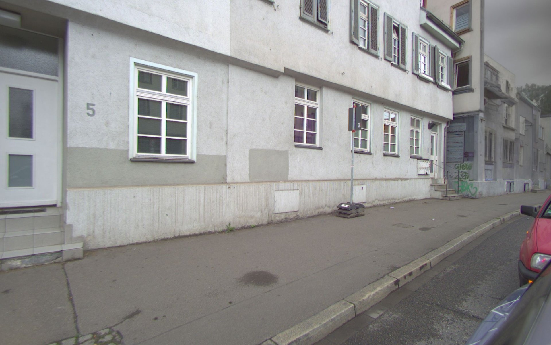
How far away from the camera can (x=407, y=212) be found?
851 centimetres

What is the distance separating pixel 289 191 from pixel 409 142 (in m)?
6.82

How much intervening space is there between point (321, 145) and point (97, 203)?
5.56 m

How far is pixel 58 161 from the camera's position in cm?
488

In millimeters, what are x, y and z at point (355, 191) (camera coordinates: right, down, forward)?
(2609, 679, 8838)

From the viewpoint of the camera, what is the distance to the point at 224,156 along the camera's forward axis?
600 cm

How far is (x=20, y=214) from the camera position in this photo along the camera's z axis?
175 inches

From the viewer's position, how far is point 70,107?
435 cm

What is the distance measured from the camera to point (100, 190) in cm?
444

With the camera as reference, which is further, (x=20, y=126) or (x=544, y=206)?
(x=20, y=126)

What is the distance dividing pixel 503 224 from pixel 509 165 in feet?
32.1

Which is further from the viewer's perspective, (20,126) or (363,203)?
(363,203)

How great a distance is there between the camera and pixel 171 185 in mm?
5204

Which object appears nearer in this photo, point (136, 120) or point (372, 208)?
point (136, 120)

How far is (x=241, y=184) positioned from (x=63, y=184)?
3.09 metres

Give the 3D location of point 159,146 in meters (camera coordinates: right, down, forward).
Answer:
(-2.07, -0.40, 5.27)

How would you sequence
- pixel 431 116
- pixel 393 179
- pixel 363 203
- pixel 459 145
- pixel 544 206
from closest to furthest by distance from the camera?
pixel 544 206
pixel 363 203
pixel 393 179
pixel 431 116
pixel 459 145

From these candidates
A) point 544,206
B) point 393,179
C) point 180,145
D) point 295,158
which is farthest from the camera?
point 393,179

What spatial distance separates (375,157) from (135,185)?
25.4ft

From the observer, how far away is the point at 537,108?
16207 millimetres

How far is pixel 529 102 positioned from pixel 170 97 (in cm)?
1931

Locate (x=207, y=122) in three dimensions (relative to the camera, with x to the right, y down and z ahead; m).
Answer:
(-1.30, -0.90, 5.79)

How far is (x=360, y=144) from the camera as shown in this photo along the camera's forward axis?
939 centimetres
